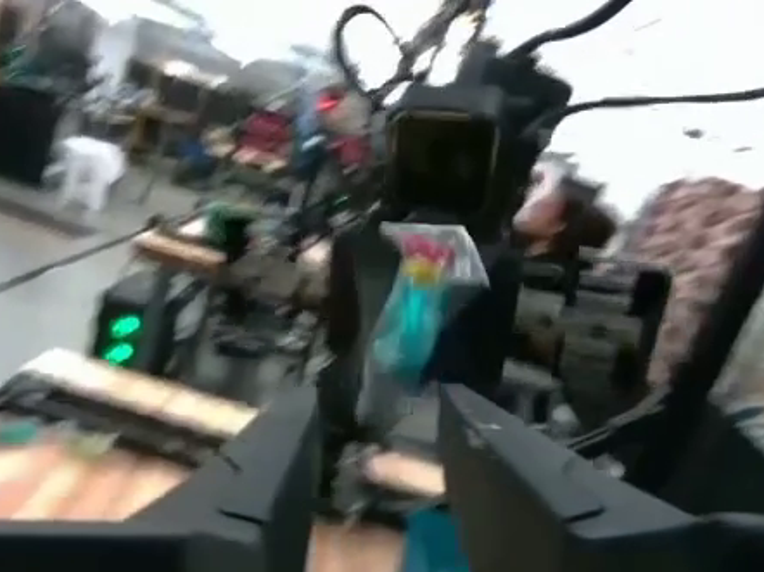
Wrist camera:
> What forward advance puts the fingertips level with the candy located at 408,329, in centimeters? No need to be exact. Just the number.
8
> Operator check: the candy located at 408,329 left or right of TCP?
right
